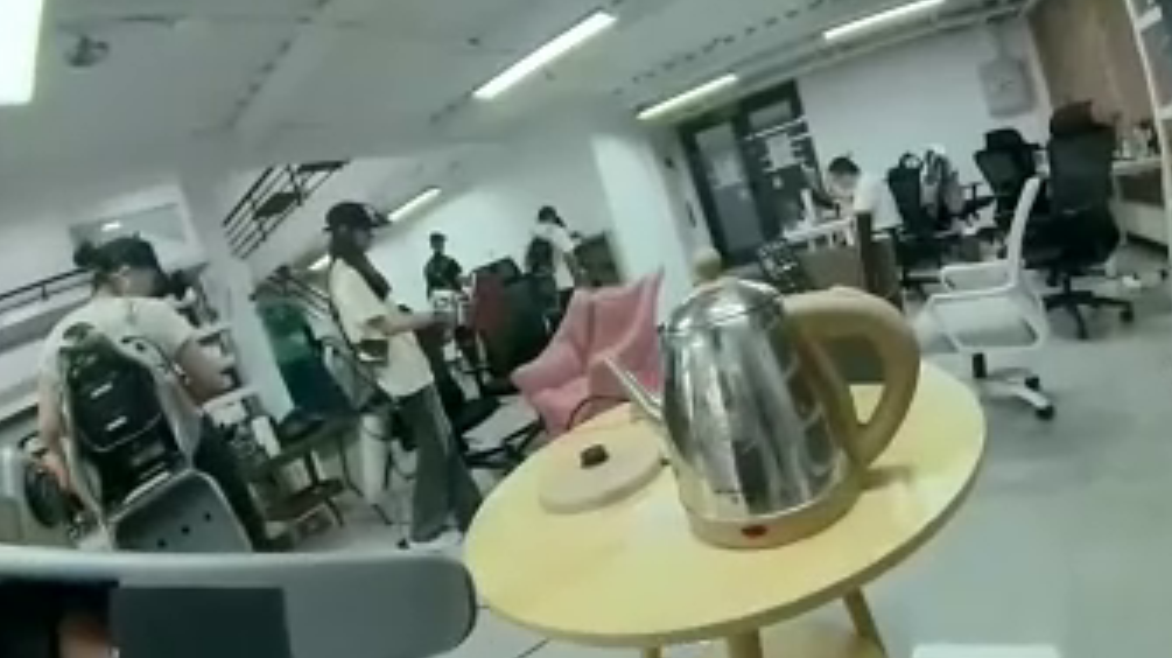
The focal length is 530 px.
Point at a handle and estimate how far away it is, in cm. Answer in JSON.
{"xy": [834, 316], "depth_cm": 37.6}
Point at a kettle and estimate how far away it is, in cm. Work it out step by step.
Pixel: (771, 442)
Edge pixels: (674, 452), (910, 331)
Span in the image = √((910 − 674)² + (452 − 331)²) = 265 px
Actual span ≈ 20.3 cm
Depth = focal length × actual span / span in the image = 530 × 20.3 / 265 = 40.6 cm
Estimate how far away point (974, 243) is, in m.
4.354
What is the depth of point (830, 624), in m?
0.841
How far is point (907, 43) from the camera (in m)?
4.635
